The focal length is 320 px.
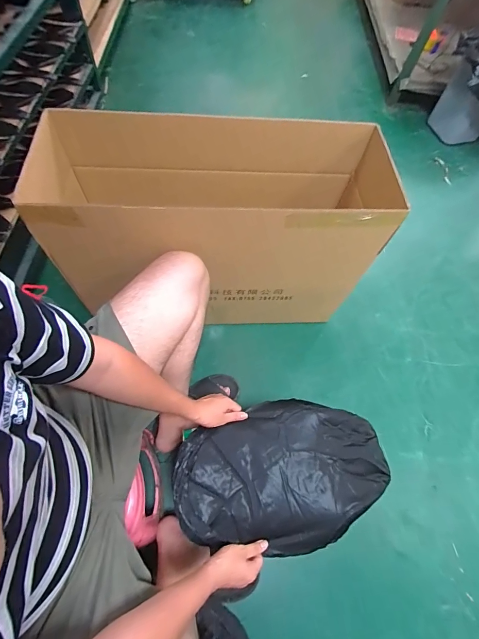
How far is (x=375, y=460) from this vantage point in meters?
0.69

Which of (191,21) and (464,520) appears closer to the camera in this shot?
(464,520)

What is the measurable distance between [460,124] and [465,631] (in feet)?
6.52

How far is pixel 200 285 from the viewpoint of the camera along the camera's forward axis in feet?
2.27

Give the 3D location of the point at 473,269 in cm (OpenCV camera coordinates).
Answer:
(101.0, -21.7, 136.2)

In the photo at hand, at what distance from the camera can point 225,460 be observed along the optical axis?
27.39 inches

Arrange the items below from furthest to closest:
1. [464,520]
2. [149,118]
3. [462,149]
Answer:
[462,149], [464,520], [149,118]

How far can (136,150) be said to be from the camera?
2.709ft

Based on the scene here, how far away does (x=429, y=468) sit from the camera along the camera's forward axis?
946mm

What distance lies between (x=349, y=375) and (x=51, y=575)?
90.1 centimetres

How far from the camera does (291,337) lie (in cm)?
111.2

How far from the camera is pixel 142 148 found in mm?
822

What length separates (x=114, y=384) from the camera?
1.756 feet

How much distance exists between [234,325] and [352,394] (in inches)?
17.80

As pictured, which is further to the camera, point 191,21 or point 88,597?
point 191,21

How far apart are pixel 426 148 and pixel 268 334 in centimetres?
141.7

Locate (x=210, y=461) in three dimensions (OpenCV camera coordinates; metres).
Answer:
(-0.064, 0.312, 0.693)

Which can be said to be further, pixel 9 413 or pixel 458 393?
pixel 458 393

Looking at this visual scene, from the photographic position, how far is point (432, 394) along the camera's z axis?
1.05 m

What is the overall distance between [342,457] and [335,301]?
49.0 cm

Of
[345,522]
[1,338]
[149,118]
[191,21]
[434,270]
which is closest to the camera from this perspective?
[1,338]

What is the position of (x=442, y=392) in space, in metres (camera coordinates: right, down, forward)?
(0.684, 0.245, 1.062)

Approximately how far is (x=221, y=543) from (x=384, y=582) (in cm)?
54.9
